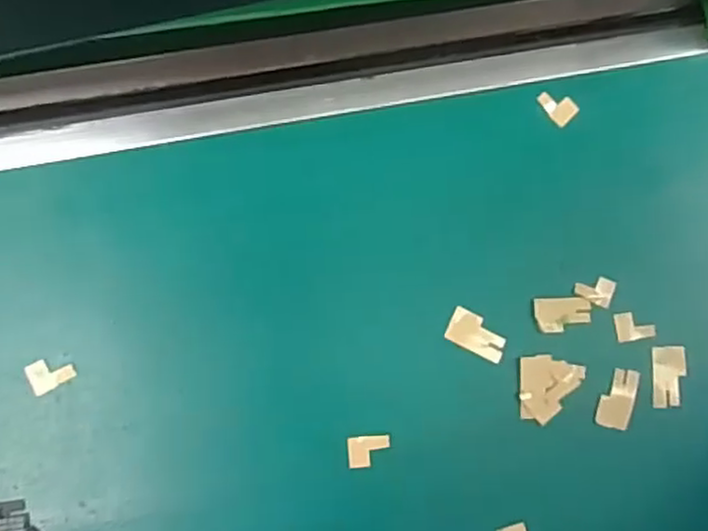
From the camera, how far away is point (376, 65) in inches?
12.49

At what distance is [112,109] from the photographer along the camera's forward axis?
1.010 ft

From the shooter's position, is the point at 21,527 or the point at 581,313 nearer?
the point at 21,527

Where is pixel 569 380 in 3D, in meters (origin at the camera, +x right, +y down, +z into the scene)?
(0.097, 0.052, 0.313)

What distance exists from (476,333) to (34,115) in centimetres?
21.7

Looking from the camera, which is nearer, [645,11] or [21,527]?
[21,527]

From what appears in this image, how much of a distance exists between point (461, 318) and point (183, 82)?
164 millimetres

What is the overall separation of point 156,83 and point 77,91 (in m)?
0.034

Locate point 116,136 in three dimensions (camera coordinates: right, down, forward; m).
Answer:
(-0.105, -0.057, 0.306)

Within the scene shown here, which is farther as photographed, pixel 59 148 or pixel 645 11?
pixel 645 11

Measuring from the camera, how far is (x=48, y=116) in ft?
0.991

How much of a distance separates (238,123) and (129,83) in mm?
51

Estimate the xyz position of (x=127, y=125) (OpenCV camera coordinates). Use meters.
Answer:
(-0.101, -0.062, 0.308)

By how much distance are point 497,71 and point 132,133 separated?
6.75 inches

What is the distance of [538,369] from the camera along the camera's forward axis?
312 millimetres

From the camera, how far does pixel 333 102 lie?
12.33 inches

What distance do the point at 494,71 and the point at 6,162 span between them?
22.3cm

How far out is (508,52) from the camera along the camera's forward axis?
32.9cm

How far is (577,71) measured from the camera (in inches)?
12.89

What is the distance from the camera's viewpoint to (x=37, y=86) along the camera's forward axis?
30.4cm

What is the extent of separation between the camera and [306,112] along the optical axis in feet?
1.026
